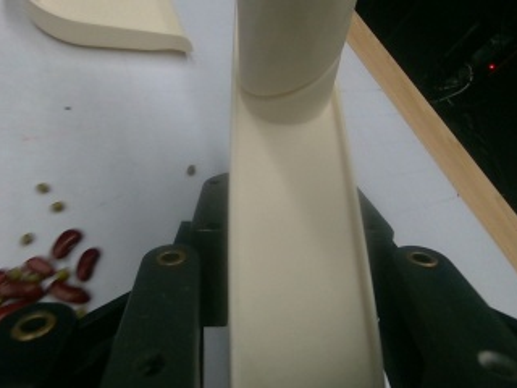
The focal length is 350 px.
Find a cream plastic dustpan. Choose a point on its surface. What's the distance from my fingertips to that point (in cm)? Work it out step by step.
Where the fingertips would meet: pixel (275, 214), depth ≈ 11.2 cm
Cream plastic dustpan: pixel (62, 18), depth ≈ 20.3 cm
Forward = object depth - fingertip depth = 20.3 - 11.2 = 9.1 cm
Right of the fingertips ≈ -11.7 cm
Down from the fingertips ≈ -10.9 cm
Straight-line distance = √(forward² + right² + down²) = √(9.1² + (-11.7)² + (-10.9)²) = 18.4 cm
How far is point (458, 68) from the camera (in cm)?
147.1
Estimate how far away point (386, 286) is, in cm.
7.3
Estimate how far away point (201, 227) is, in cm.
8.4
